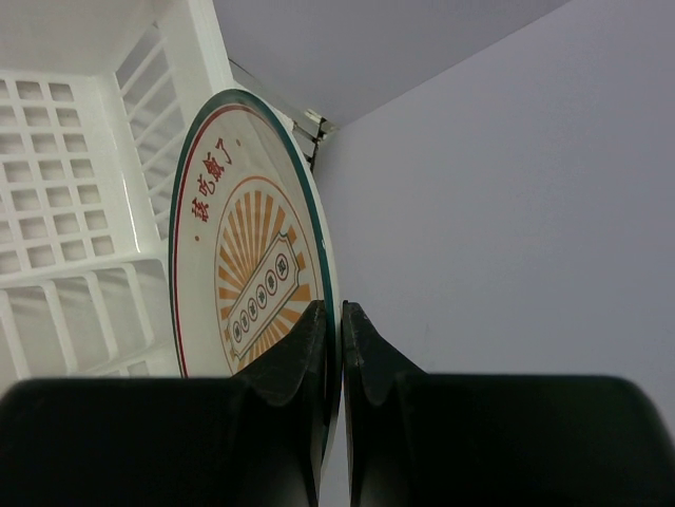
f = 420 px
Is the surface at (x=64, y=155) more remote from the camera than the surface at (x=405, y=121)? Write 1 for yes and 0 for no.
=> 0
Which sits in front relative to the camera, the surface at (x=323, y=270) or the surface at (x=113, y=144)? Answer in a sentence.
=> It looks like the surface at (x=323, y=270) is nearer.
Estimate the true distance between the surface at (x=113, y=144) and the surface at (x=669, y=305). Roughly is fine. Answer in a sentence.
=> The distance is about 383 mm.
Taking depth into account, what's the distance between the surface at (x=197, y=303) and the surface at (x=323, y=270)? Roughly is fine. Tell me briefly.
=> Somewhere around 150 mm.
